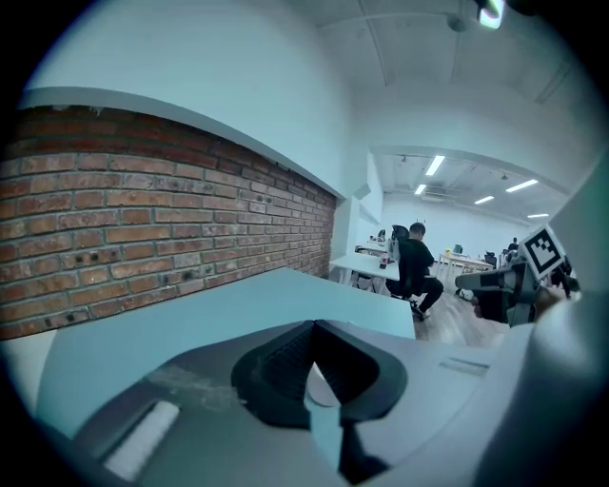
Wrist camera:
depth of pixel (405, 190)
Answer: 397 centimetres
depth from camera for pixel (239, 182)
Answer: 61 centimetres
Let me know whether pixel (402, 228) is farther from the camera than 70 centimetres. Answer yes or no.
Answer: Yes
Looking at this photo, what's the depth of pixel (389, 219)?
Answer: 438 centimetres
Camera-to-pixel (291, 185) range?
Answer: 93 centimetres
